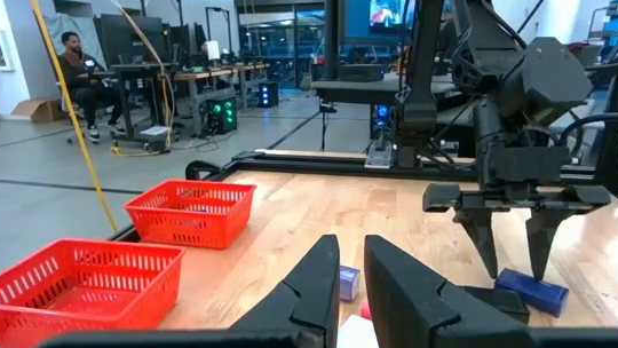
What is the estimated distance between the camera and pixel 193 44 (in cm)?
456.5

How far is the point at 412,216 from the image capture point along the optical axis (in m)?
0.575

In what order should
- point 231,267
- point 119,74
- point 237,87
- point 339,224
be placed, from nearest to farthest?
point 231,267
point 339,224
point 119,74
point 237,87

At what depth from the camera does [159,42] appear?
3.862 meters

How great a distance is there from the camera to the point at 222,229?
18.80 inches

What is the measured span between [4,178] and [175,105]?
1.831 metres

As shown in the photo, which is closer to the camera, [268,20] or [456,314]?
[456,314]

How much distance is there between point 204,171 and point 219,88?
4278 millimetres

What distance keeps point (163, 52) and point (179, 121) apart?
0.933m

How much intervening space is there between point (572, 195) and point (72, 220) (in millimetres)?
2790

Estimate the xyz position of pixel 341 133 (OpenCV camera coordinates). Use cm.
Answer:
(34.6, -42.5, 391.4)

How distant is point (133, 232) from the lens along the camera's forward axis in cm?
51.0

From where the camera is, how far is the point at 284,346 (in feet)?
0.116

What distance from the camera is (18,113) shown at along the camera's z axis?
4.981 m

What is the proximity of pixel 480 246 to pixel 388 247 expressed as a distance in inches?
13.93

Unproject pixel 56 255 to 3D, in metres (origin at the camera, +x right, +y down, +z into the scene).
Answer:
(-0.268, 0.087, 0.393)

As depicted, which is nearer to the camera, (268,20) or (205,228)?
(205,228)

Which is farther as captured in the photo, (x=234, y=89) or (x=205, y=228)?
(x=234, y=89)

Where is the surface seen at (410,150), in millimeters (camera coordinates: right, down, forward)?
(205, -47, 745)

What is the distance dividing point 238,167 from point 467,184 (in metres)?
0.470

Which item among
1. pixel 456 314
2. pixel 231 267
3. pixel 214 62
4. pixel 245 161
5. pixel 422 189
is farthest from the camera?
pixel 214 62

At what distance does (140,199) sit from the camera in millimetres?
522

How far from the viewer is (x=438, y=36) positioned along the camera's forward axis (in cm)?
64.1
